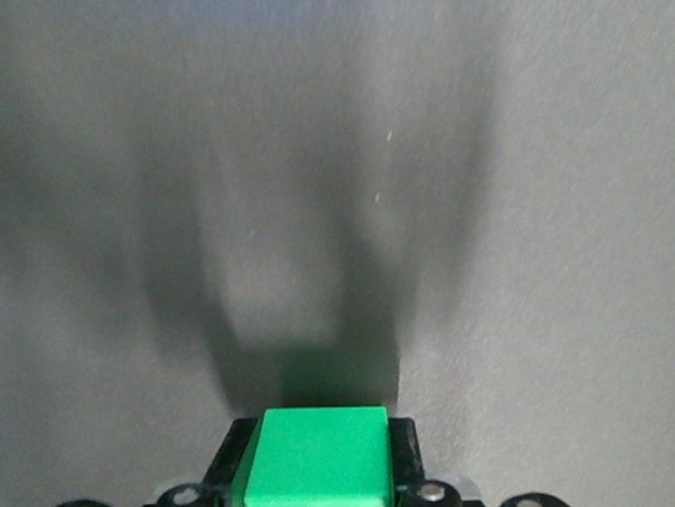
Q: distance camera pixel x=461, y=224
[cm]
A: 14.9 cm.
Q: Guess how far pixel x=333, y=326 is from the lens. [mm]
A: Around 160 mm.
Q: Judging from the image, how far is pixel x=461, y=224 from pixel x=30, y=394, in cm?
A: It comes to 13.4 cm.
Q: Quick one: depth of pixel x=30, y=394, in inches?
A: 6.6 in from the camera.
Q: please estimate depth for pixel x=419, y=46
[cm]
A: Looks like 13.4 cm.
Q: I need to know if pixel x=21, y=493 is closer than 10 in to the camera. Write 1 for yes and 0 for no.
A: 1
